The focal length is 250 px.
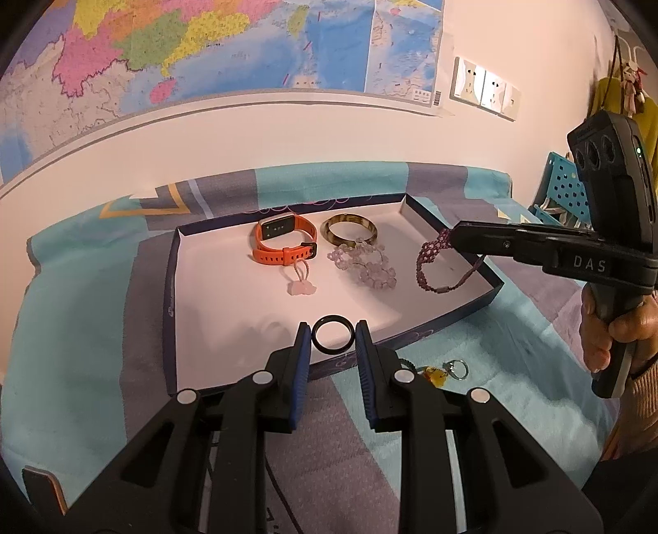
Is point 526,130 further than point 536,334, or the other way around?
point 526,130

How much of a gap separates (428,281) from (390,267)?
45 mm

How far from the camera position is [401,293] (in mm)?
235

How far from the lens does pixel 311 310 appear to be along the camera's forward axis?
0.692 ft

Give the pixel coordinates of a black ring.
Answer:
(332, 336)

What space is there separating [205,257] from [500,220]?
0.46 m

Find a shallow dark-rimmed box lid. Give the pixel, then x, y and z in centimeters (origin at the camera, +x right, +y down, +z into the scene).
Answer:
(170, 287), at (-13.6, 1.9, 18.3)

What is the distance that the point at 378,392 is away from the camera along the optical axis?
7.4cm

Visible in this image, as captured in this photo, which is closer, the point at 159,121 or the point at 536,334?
the point at 536,334

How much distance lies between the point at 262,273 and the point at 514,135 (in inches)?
26.45

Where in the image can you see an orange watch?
(284, 242)

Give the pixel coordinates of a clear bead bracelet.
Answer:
[364, 263]

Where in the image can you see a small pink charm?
(302,287)

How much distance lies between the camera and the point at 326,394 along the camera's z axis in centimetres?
15.9

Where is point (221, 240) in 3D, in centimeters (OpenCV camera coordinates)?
(-12.1, -2.7, 26.1)

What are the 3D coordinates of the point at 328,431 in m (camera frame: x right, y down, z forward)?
(-0.002, 0.108, 0.139)

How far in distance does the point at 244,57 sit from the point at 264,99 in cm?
6.7

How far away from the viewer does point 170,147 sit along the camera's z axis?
25.5 centimetres

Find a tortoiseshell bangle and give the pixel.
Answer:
(350,229)

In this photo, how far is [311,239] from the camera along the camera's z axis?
0.28 metres

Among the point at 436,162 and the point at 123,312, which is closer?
the point at 123,312

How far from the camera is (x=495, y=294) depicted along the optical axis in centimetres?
21.7

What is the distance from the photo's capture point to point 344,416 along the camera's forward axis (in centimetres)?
14.7
